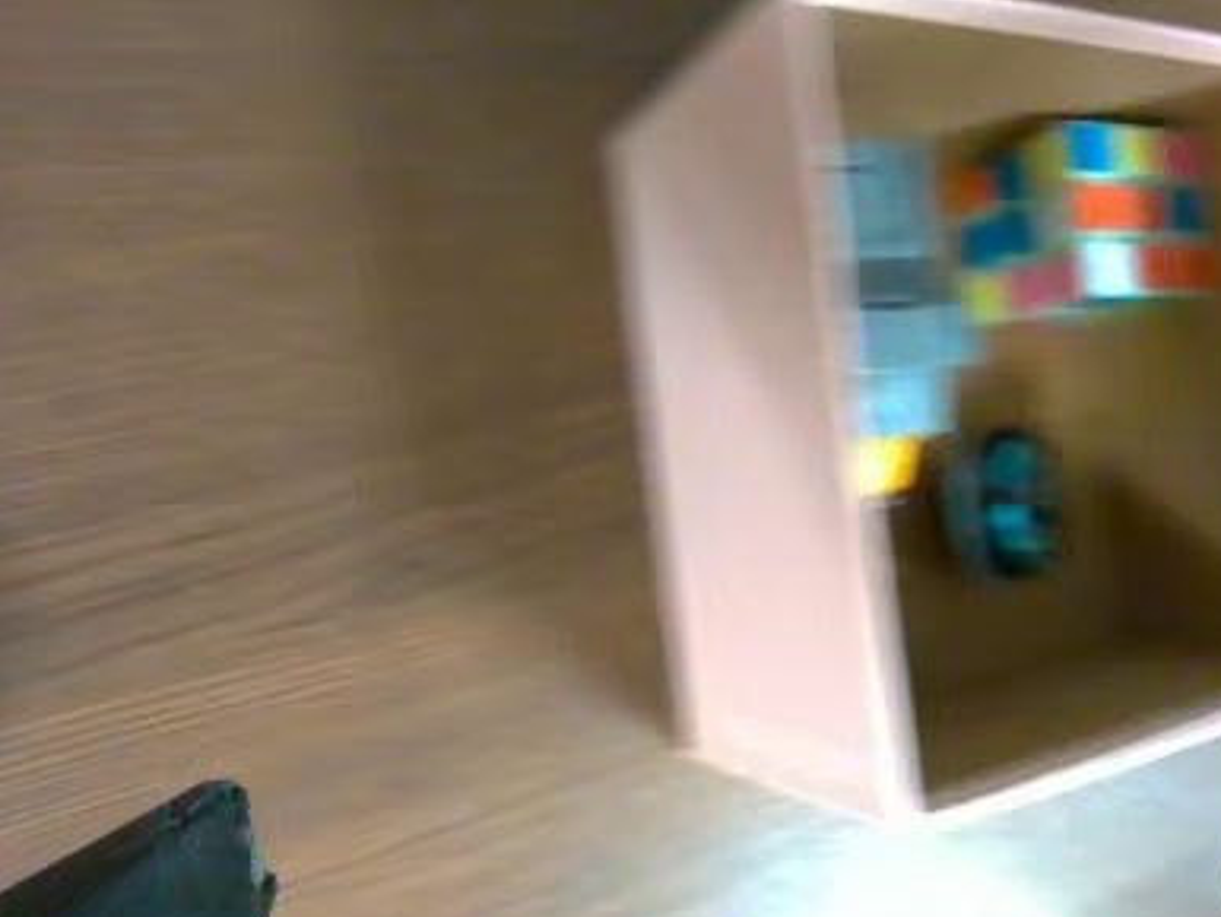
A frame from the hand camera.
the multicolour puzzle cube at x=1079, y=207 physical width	2 in.
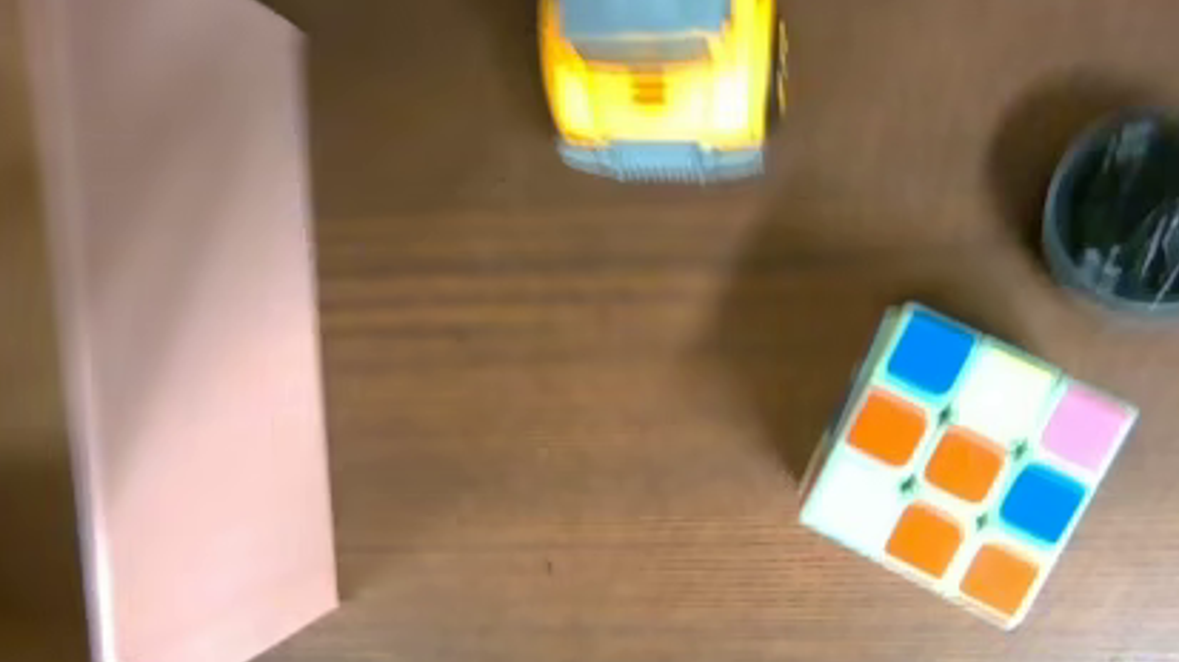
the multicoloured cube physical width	2 in.
